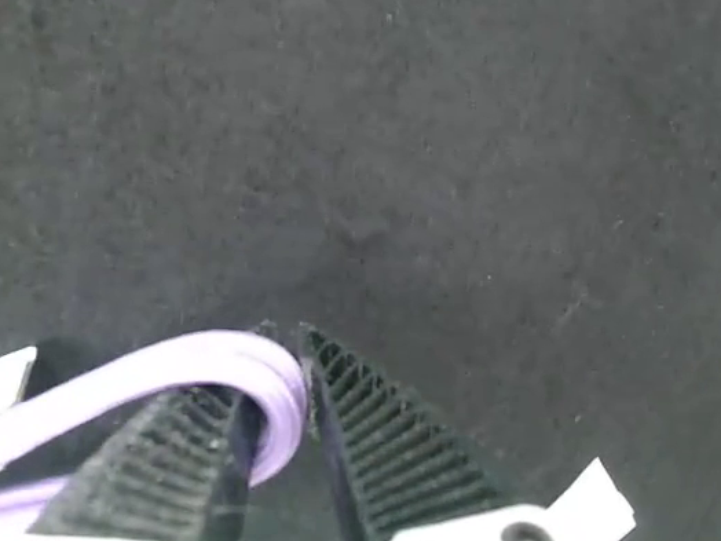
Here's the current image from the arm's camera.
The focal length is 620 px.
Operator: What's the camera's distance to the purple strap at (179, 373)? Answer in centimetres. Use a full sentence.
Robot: The range from the camera to the purple strap at (179, 373) is 10.8 cm.
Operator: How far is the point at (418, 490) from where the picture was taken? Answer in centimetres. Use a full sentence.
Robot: The distance between the lens and the point at (418, 490) is 8.8 cm.
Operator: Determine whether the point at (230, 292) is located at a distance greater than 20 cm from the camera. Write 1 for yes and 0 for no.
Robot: 0
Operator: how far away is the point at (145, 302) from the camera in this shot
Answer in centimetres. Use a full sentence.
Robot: By my estimate, the point at (145, 302) is 13.5 cm from the camera.
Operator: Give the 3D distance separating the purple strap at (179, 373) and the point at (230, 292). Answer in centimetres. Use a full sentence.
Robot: The purple strap at (179, 373) and the point at (230, 292) sit about 3.4 cm from each other.
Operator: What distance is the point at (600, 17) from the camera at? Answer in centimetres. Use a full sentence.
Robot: Measured from the camera, the point at (600, 17) is 14.6 cm away.
